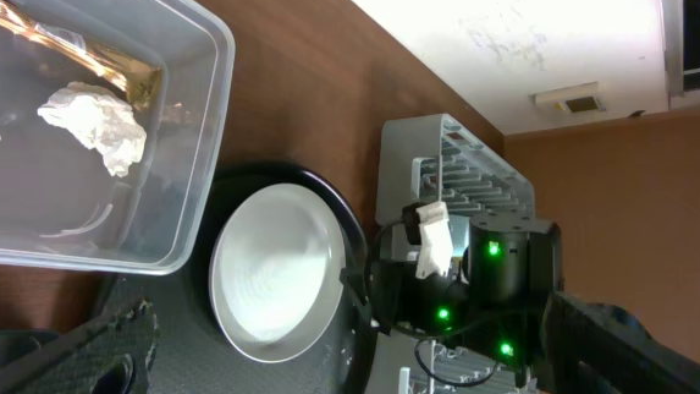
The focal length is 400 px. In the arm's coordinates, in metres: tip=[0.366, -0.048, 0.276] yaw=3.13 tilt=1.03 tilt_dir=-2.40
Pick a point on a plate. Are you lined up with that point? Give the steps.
Plate: at (276, 260)
Going straight down, the gripper lands at: (79, 271)
Offset right in the picture ~ 0.218 m
Offset up in the picture ~ 0.000 m
Picture right, in the arm's axes = (cos(yaw), sin(yaw)) = (cos(3.13), sin(3.13)) = (-1.000, 0.012)
Picture up, in the arm's axes = (-sin(yaw), cos(yaw)) = (-0.012, -1.000)
Move = offset right * picture right + offset up * picture up = 0.218 * (-1.000, 0.012) + 0.000 * (-0.012, -1.000) = (-0.218, 0.003) m
Goal = tip + move = (0.366, -0.048) + (-0.218, 0.003) = (0.148, -0.045) m
Distance to move = sqrt((-0.218)**2 + 0.003**2) = 0.218 m
Lined up (within 0.02 m)? 0.218 >= 0.02, so no
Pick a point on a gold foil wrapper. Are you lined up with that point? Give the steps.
Gold foil wrapper: at (133, 76)
Going straight down, the gripper lands at: (79, 271)
Offset right in the picture ~ 0.038 m
Offset up in the picture ~ 0.146 m
Picture right, in the arm's axes = (cos(yaw), sin(yaw)) = (cos(3.13), sin(3.13)) = (-1.000, 0.012)
Picture up, in the arm's axes = (-sin(yaw), cos(yaw)) = (-0.012, -1.000)
Move = offset right * picture right + offset up * picture up = 0.038 * (-1.000, 0.012) + 0.146 * (-0.012, -1.000) = (-0.040, -0.146) m
Goal = tip + move = (0.366, -0.048) + (-0.040, -0.146) = (0.326, -0.194) m
Distance to move = sqrt((-0.040)**2 + (-0.146)**2) = 0.151 m
Lined up (within 0.02 m)? 0.151 >= 0.02, so no
